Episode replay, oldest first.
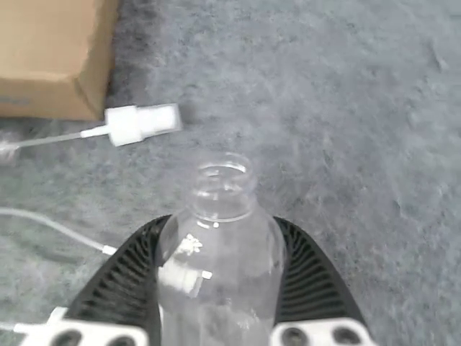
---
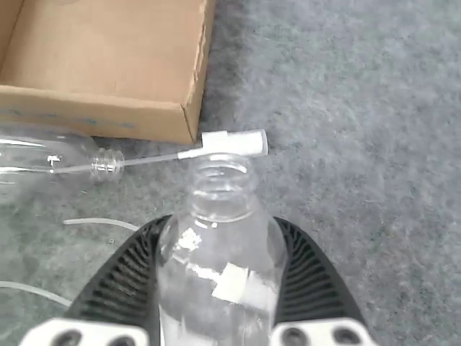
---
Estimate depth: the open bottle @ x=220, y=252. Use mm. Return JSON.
{"estimate_mm": 109}
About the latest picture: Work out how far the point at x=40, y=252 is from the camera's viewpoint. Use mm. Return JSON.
{"estimate_mm": 210}
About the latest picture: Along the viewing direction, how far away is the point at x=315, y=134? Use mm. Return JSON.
{"estimate_mm": 231}
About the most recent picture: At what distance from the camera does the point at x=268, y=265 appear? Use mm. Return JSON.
{"estimate_mm": 107}
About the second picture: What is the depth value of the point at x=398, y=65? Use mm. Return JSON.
{"estimate_mm": 246}
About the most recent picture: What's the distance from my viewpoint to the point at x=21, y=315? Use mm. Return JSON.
{"estimate_mm": 200}
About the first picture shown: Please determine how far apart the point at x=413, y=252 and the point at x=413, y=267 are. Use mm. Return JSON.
{"estimate_mm": 9}
